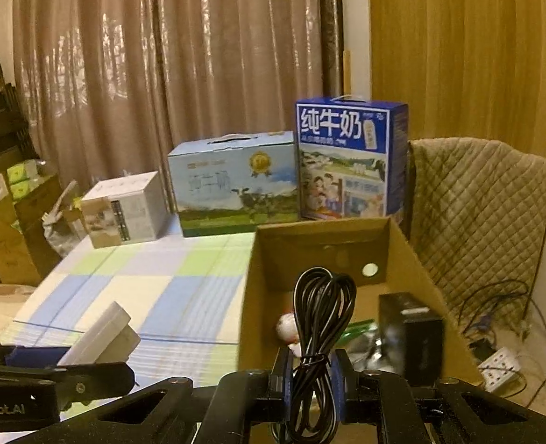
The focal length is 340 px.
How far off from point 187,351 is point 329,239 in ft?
0.902

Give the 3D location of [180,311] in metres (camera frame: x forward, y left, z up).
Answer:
(0.569, 0.160, -0.148)

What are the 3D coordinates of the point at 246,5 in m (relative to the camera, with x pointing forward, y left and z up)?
(1.388, 0.147, 0.999)

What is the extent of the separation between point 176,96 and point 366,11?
3.625 ft

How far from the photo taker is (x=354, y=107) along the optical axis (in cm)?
64.5

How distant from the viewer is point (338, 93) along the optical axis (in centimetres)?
147.6

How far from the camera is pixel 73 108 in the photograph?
165.6cm

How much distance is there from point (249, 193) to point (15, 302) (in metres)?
1.120

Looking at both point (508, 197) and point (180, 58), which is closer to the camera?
point (508, 197)

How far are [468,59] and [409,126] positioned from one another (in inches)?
9.04

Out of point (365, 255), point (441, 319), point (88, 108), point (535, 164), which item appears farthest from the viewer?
point (88, 108)

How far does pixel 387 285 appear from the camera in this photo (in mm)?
562

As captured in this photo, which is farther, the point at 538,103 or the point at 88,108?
the point at 88,108

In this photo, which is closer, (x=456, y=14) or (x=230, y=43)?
(x=456, y=14)

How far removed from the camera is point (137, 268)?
71.2 cm

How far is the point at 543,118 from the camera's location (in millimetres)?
673

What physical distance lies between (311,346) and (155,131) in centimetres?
171.6

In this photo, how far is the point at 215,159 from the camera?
2.380 ft

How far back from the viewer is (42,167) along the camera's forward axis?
1.430 m

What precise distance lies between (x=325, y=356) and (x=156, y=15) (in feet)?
5.761

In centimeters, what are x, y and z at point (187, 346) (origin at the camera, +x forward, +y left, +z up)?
(49.2, 13.3, -18.2)

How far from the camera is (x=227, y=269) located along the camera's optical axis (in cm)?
66.9

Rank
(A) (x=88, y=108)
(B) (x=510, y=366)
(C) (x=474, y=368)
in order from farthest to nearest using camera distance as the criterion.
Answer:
(A) (x=88, y=108) > (B) (x=510, y=366) > (C) (x=474, y=368)
